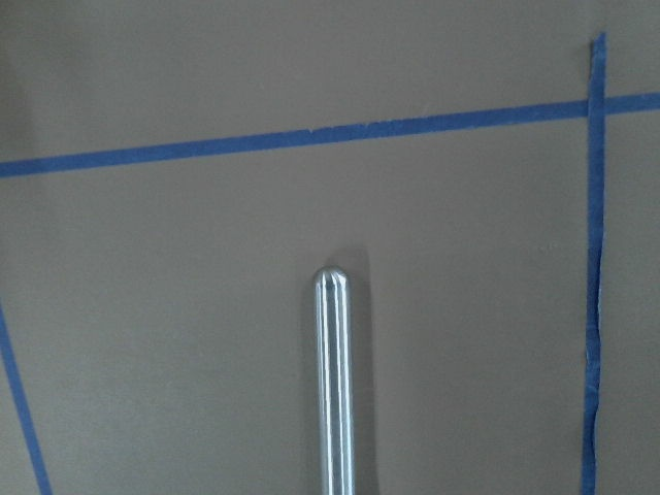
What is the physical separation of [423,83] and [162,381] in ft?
0.86

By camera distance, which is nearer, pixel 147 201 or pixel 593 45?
pixel 593 45

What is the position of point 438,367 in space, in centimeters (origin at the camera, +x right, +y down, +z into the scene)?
(7.2, 7.8, 32.1)

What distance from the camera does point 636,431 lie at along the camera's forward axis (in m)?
0.32

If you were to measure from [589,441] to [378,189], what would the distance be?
224mm

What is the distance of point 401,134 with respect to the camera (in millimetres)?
288

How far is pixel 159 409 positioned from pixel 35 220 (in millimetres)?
155

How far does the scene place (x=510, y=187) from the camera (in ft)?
0.95

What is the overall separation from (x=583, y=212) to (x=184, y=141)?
0.814 ft

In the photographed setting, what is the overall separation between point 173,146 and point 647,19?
283 mm

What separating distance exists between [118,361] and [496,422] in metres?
0.27

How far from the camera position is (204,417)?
13.48 inches

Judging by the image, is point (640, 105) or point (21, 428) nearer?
point (640, 105)

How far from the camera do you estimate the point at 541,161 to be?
0.935 ft

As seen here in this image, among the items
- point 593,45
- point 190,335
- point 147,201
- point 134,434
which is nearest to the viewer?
point 593,45

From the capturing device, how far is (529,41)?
27.1 cm

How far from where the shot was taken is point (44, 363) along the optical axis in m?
0.34

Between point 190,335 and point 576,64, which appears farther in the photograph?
point 190,335

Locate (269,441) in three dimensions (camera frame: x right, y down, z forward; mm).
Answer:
(-44, 137, 343)

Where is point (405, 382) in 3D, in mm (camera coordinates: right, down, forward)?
(51, 89, 325)

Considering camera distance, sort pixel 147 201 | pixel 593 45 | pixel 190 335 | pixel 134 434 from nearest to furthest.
pixel 593 45 < pixel 147 201 < pixel 190 335 < pixel 134 434

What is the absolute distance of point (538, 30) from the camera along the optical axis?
10.60 inches

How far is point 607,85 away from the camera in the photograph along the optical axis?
0.894 ft
